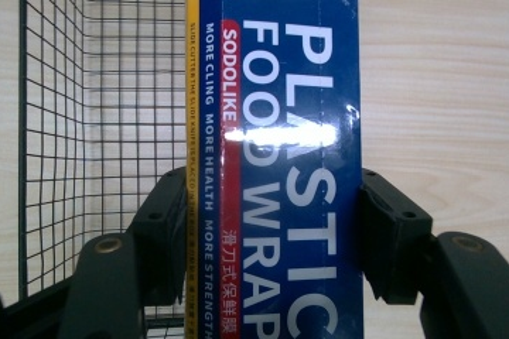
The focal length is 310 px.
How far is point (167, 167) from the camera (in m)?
0.231
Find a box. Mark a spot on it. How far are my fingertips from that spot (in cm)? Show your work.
Where the fingertips would meet: pixel (265, 190), depth ≈ 11.4 cm
Box: pixel (275, 151), depth ≈ 8.6 cm
Ahead = object depth - fingertip depth = 8.6 - 11.4 = -2.8 cm
Right of the fingertips ≈ 0.0 cm
Down from the fingertips ≈ -1.2 cm
Straight-line distance = √(ahead² + right² + down²) = √((-2.8)² + 0.0² + (-1.2)²) = 3.0 cm
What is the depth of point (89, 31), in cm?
22.4
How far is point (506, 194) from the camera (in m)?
0.258
